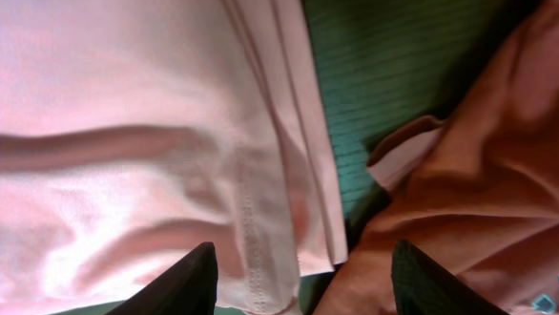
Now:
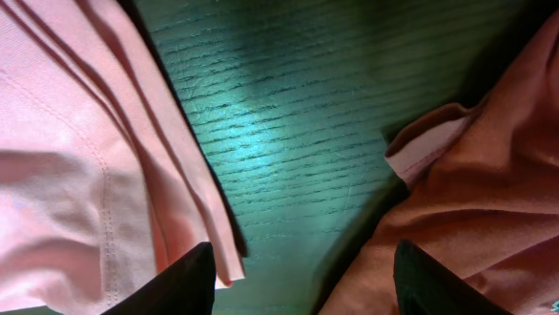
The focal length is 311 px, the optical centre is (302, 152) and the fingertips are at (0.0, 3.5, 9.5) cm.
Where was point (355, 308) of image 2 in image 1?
[344, 312]
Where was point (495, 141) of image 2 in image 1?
[466, 150]
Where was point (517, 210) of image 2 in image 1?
[488, 214]
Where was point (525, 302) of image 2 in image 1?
[502, 301]
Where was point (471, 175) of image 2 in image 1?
[446, 182]
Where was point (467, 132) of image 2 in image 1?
[441, 142]
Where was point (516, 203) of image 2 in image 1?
[487, 208]
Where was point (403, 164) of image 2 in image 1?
[384, 173]
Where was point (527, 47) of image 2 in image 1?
[491, 63]
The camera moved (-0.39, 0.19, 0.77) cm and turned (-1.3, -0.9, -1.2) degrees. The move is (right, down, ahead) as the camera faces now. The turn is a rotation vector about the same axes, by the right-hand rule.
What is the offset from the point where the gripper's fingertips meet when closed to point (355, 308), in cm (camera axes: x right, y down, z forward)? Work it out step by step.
Same point in image 1: (344, 312)
Lens distortion: small
Without the rotation = (344, 312) rotated by (1.3, 0.9, 1.2) degrees = (345, 304)
Shift in x = 345 - 355 = -10 px
Pixels from centre = 345 - 302 = 43 px
Depth = (focal length * move right - pixels from centre * move ahead) / shift = (311 * (-0.39) - 43 * 0.77) / (-10) = (-121.29 - 33.11) / (-10) = -154.4 / (-10) = 15.4 cm
Right of the camera = (x - centre x) * depth / focal length = (355 - 302) * 15.4 / 311 = 2.6 cm
Down from the camera = (y - centre y) * depth / focal length = (308 - 152) * 15.4 / 311 = 7.7 cm
Offset = (right, down, depth) - fingertips = (2.6, 7.7, 15.4) - (0.0, 3.5, 9.5) = (2.6, 4.2, 5.9) cm
If I closed now, would that point be between the fingertips? no
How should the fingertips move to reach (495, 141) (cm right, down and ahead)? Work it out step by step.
Same point in image 1: (466, 150)
Lens distortion: small
Without the rotation = (466, 150) rotated by (1.3, 0.9, 1.2) degrees = (472, 146)
Shift in x = 472 - 495 = -23 px
Pixels from centre = 472 - 302 = 170 px
Depth = (focal length * move right - pixels from centre * move ahead) / shift = (311 * (-0.39) - 170 * 0.77) / (-23) = (-121.29 - 130.9) / (-23) = -252.19 / (-23) = 11.0 cm
Right of the camera = (x - centre x) * depth / focal length = (495 - 302) * 11.0 / 311 = 6.8 cm
Down from the camera = (y - centre y) * depth / focal length = (141 - 152) * 11.0 / 311 = -0.4 cm
Offset = (right, down, depth) - fingertips = (6.8, -0.4, 11.0) - (0.0, 3.5, 9.5) = (6.8, -3.9, 1.5) cm
If I closed now, would that point be between the fingertips? no
